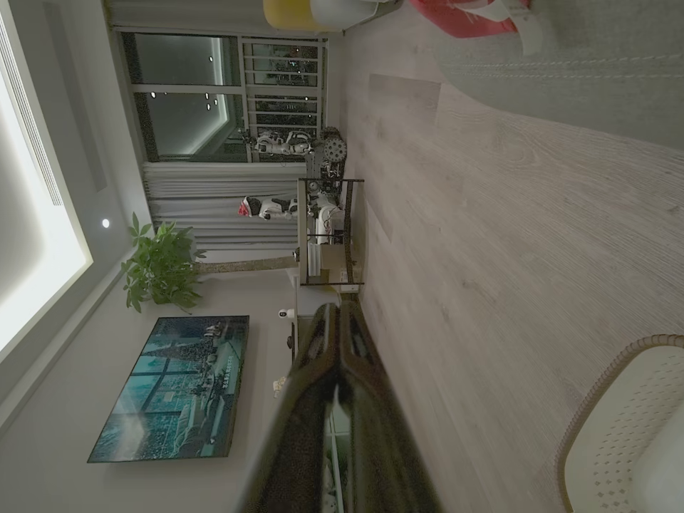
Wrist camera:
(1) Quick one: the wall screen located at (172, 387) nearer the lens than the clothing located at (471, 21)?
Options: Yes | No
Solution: No
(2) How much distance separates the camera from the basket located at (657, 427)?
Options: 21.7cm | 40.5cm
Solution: 40.5cm
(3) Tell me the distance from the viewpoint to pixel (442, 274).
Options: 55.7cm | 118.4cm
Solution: 118.4cm
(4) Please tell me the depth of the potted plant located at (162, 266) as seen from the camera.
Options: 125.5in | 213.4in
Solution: 125.5in
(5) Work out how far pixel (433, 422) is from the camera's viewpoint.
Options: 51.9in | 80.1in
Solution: 51.9in
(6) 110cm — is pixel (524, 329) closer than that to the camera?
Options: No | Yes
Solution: Yes
